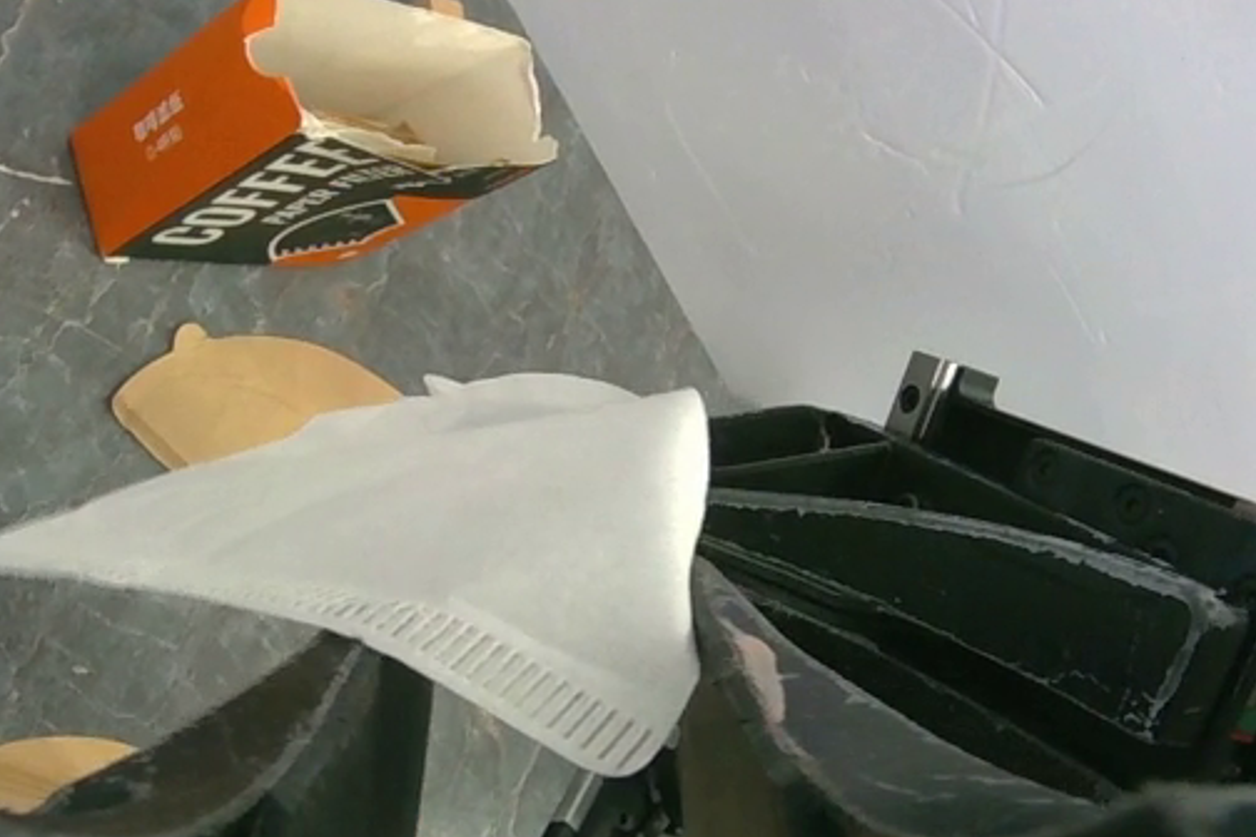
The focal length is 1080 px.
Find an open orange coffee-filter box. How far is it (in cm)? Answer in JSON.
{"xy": [285, 118], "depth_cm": 34.2}
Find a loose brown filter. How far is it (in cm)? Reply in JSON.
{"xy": [235, 392], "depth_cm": 45.5}
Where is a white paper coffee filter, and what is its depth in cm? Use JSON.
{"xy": [434, 529], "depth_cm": 14.3}
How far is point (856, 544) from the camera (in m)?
0.171
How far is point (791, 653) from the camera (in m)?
0.105
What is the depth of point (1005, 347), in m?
0.710
